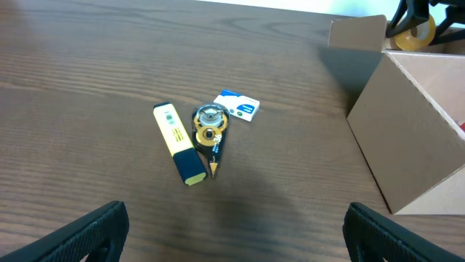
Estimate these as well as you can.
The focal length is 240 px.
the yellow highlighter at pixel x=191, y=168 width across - 0.024 meters
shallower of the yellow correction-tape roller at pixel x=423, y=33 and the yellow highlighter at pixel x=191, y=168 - The yellow highlighter
